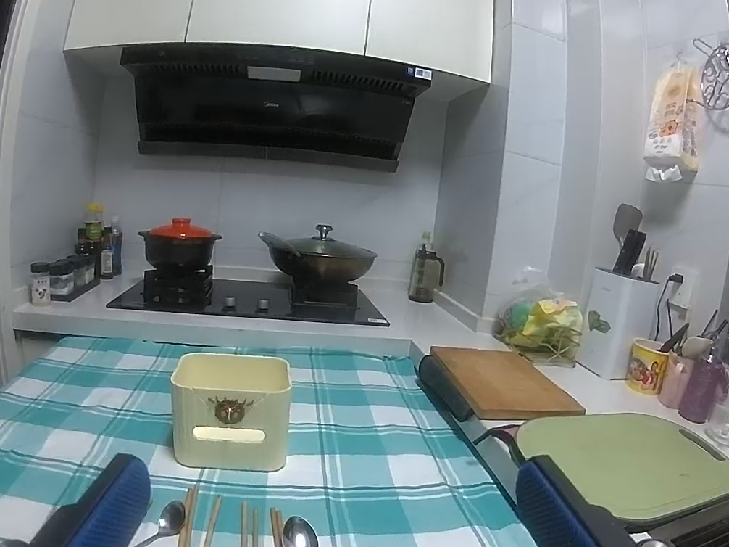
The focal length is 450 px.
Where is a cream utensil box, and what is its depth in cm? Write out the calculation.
Location: (231, 403)
Edge pixels: (172, 408), (288, 414)
Span in the image = √((288 − 172)² + (414 − 408)²) = 116 px
Actual span ≈ 15.6 cm
Distance = focal length × actual span ÷ span in the image = 450 × 15.6 ÷ 116 = 60.5 cm
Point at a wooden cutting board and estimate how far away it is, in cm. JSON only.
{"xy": [497, 384], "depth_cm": 78.1}
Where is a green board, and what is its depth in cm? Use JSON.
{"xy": [646, 469], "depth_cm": 51.3}
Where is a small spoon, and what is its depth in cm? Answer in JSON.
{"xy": [300, 540], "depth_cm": 44.6}
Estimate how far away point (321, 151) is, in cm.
147.5
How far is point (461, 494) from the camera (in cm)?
57.7
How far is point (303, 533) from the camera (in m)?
0.45
